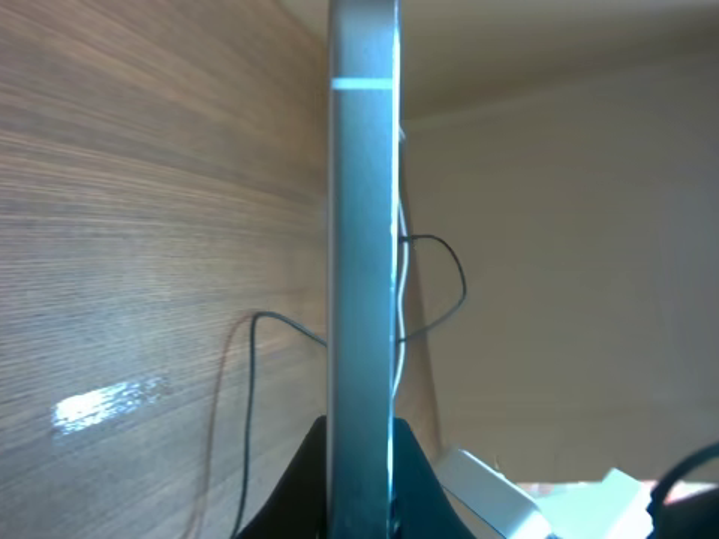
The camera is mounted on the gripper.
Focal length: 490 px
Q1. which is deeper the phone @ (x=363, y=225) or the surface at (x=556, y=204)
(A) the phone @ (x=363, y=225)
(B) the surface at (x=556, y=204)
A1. B

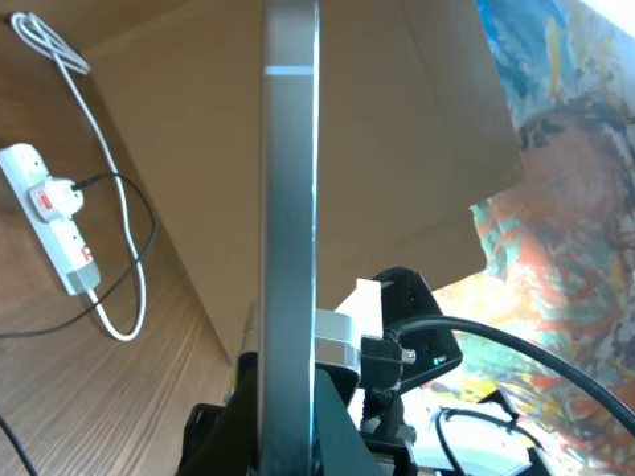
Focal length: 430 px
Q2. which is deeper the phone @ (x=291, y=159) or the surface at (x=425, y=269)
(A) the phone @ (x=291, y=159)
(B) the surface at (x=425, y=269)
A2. B

